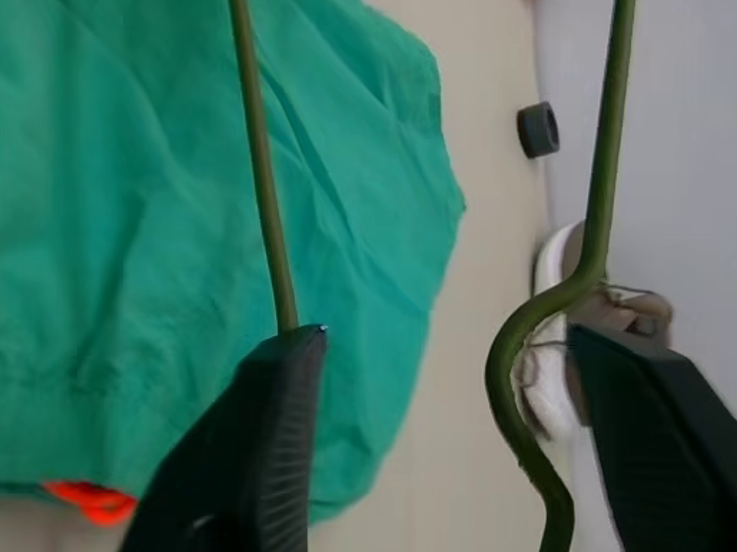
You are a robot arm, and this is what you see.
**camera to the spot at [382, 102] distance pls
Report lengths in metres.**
0.380m from the camera.

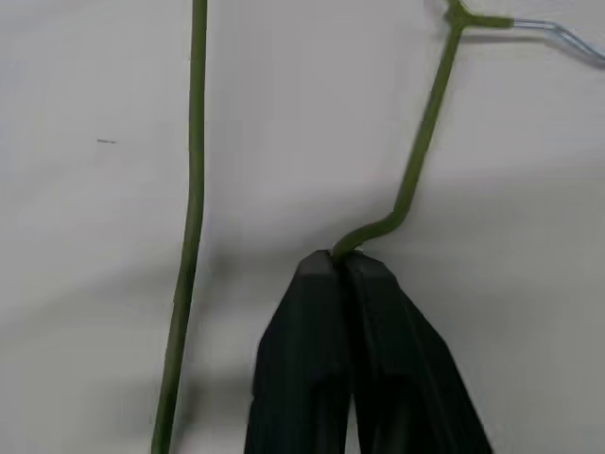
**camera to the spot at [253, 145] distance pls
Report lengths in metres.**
0.106m from the camera.

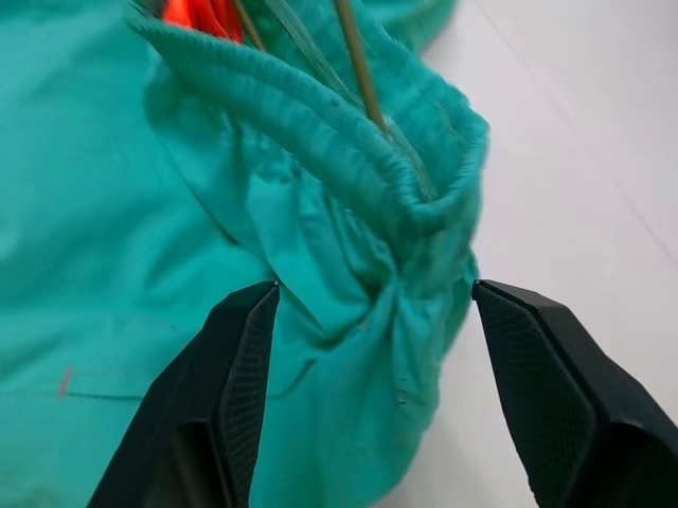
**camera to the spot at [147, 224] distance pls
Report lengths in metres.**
0.162m from the camera.

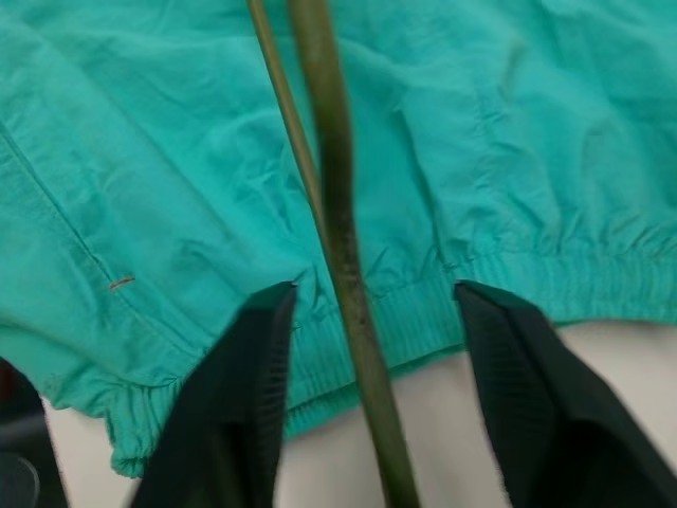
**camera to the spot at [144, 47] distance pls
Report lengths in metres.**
0.163m from the camera.

